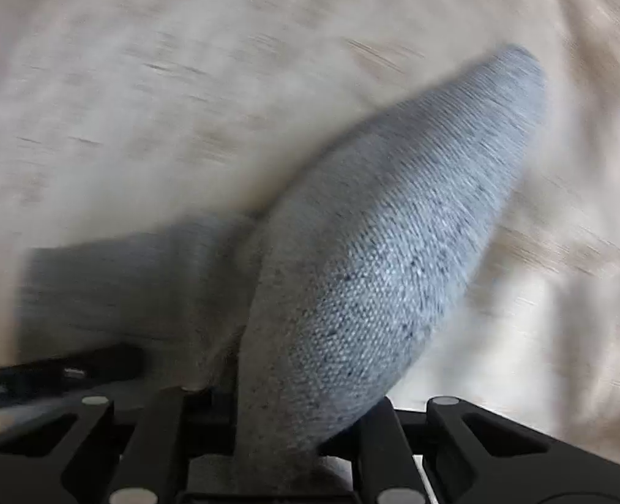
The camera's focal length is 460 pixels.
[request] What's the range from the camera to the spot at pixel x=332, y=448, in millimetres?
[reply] Approximately 91 mm.
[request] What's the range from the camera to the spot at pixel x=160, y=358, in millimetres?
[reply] Approximately 266 mm.
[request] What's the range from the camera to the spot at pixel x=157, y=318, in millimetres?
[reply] Approximately 283 mm.
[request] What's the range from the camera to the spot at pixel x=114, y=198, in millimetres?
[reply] Approximately 366 mm.
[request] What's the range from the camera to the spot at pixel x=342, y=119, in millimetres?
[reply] Approximately 251 mm.
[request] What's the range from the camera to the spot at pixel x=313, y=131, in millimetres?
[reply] Approximately 260 mm.
